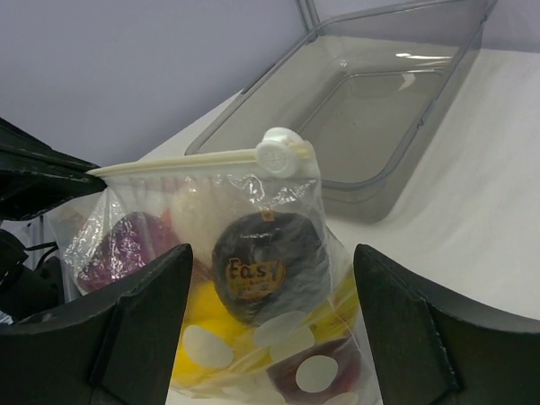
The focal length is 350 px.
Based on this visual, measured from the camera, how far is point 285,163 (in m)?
0.116

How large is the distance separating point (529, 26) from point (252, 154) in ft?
1.884

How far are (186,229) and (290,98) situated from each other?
489 millimetres

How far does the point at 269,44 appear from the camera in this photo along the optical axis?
0.851 m

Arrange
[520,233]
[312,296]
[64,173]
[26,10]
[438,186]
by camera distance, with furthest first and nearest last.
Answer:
[26,10] → [438,186] → [520,233] → [64,173] → [312,296]

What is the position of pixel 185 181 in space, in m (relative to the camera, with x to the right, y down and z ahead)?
(-0.040, -0.010, 0.166)

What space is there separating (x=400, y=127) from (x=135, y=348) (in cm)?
48.2

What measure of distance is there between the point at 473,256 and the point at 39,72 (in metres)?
0.748

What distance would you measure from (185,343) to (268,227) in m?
0.089

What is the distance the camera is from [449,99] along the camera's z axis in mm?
480

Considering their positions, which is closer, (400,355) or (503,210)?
(400,355)

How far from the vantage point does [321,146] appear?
53.2 cm

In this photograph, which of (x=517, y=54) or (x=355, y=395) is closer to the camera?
(x=355, y=395)

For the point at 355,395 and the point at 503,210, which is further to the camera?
the point at 503,210

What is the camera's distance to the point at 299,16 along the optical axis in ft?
2.820

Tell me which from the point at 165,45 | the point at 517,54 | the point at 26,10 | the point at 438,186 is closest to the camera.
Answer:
the point at 438,186

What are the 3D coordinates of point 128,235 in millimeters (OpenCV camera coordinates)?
(-85, 20, 211)

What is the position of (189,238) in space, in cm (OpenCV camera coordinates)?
(-4.1, 1.8, 17.9)

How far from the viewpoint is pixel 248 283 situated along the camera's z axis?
0.161 meters

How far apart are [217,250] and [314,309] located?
0.057 metres

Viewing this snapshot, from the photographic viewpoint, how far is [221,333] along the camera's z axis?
17.8 cm

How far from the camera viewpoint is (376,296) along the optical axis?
0.119 meters

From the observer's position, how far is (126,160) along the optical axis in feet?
2.599
